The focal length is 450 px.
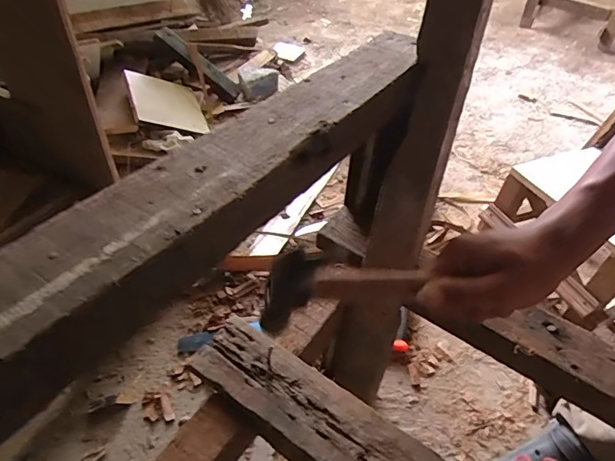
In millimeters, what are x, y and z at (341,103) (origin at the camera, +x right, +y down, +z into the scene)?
(24, -90, 318)

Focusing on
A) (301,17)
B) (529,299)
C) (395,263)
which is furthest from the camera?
(301,17)

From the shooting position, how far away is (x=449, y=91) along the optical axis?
0.359m

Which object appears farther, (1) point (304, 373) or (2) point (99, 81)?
(2) point (99, 81)

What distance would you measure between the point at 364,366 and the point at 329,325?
78mm

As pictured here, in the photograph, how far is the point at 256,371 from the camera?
369 mm

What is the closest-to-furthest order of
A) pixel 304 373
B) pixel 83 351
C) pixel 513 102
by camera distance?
pixel 83 351
pixel 304 373
pixel 513 102

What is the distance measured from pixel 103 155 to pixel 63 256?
2.643 feet

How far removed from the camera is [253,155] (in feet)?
0.875

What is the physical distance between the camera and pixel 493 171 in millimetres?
1322

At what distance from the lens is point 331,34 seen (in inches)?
81.18

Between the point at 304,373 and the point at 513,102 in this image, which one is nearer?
the point at 304,373

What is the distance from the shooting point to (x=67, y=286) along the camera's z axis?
0.191 meters

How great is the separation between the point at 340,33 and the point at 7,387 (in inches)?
84.72

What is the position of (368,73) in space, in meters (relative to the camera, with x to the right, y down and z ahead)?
(0.049, -0.124, 0.353)

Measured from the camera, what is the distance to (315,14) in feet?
7.428

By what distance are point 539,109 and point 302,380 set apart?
1683 millimetres

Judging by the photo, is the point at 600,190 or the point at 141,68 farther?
the point at 141,68

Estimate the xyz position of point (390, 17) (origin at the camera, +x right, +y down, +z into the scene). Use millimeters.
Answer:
(438, -1113, 2328)

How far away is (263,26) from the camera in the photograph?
189.8cm

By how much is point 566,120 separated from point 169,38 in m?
1.403

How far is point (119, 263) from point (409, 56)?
0.970ft

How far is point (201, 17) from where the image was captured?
1.886 metres
